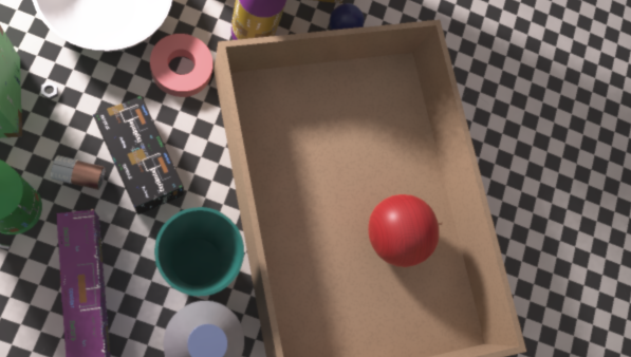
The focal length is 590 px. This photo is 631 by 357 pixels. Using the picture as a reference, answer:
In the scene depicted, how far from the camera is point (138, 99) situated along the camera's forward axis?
626 millimetres

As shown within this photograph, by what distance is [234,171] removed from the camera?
0.664 m

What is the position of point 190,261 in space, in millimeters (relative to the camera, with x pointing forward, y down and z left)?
(639, 91, 137)

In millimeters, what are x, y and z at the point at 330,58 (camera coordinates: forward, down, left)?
(725, -146, -18)

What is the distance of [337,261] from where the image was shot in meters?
0.677

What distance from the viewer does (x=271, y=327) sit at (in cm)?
57.4

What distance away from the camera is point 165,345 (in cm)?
48.8

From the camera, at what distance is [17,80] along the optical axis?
24.85 inches

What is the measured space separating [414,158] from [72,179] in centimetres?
39.6

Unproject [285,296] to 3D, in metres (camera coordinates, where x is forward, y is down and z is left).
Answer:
(0.655, 0.131, 0.033)

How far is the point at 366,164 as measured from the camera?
2.341 ft

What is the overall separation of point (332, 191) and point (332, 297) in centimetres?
12.2

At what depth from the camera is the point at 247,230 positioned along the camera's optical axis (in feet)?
2.062

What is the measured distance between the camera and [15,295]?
595 millimetres
